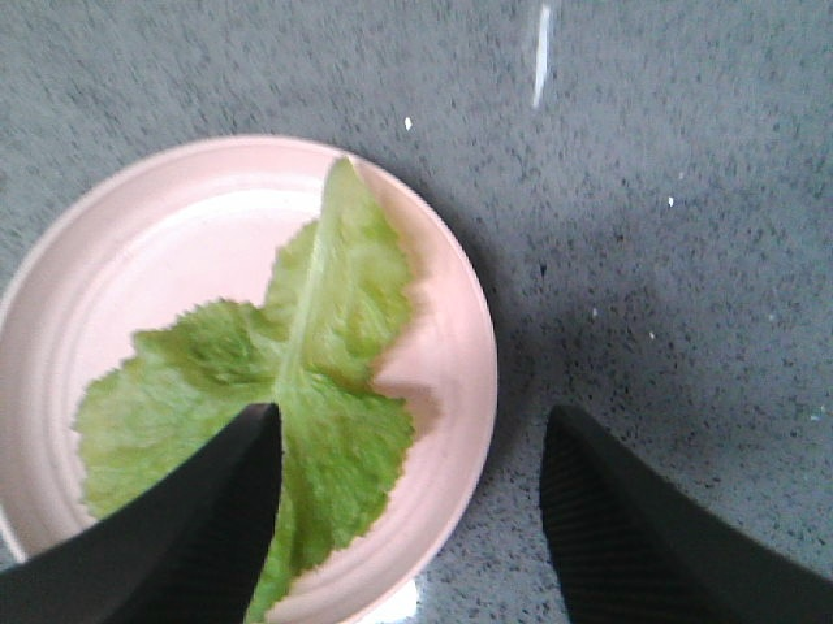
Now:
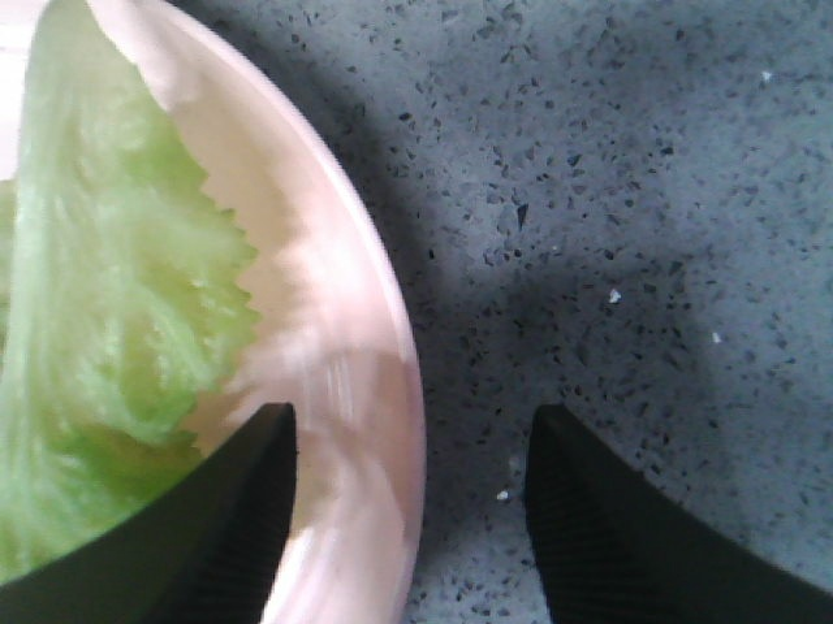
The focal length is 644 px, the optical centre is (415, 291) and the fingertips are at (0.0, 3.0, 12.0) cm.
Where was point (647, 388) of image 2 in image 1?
[614, 362]
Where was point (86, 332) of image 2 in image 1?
[331, 312]
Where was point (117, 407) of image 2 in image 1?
[342, 351]
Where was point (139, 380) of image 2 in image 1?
[352, 339]
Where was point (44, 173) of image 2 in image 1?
[328, 235]
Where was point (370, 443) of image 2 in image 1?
[464, 381]
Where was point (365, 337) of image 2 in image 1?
[461, 327]
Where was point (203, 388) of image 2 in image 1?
[385, 342]
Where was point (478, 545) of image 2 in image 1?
[522, 450]
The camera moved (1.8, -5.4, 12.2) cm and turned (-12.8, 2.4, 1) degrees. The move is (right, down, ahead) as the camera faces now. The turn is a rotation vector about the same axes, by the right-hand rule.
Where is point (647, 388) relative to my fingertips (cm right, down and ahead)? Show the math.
In image 1: (614, 362)
Lens distortion: small
Corrected for the turn = (614, 362) rotated by (12.8, -2.4, -1) degrees = (585, 214)
Parallax in y = 214 - 388 = -174 px
Pixels from centre = 214 - 291 = -77 px
Depth = (focal length * move down - pixels from centre * move ahead) / parallax = (644 * (-5.4) - (-77) * 12.2) / (-174) = (-3477.6 - (-939.4)) / (-174) = -2538.2 / (-174) = 14.6 cm
Right of the camera = (x - centre x) * depth / focal length = (647 - 415) * 14.6 / 644 = 5.3 cm
Down from the camera = (y - centre y) * depth / focal length = (388 - 291) * 14.6 / 644 = 2.2 cm
Offset = (right, down, depth) - fingertips = (5.3, 2.2, 14.6) - (0.0, 3.0, 12.0) = (5.3, -0.8, 2.6) cm
Between the fingers? no
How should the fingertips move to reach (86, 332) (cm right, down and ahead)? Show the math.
In image 1: (331, 312)
Lens distortion: small
Corrected for the turn = (331, 312) rotated by (12.8, -2.4, -1) degrees = (301, 168)
Parallax in x = 301 - 86 = 215 px
Pixels from centre = 301 - 415 = -114 px
Depth = (focal length * move right - pixels from centre * move ahead) / parallax = (644 * 1.8 - (-114) * 12.2) / 215 = (1159.2 - (-1390.8)) / 215 = 2550 / 215 = 11.9 cm
Right of the camera = (x - centre x) * depth / focal length = (86 - 415) * 11.9 / 644 = -6.1 cm
Down from the camera = (y - centre y) * depth / focal length = (332 - 291) * 11.9 / 644 = 0.8 cm
Offset = (right, down, depth) - fingertips = (-6.1, 0.8, 11.9) - (0.0, 3.0, 12.0) = (-6.1, -2.2, -0.1) cm
Between the fingers? no
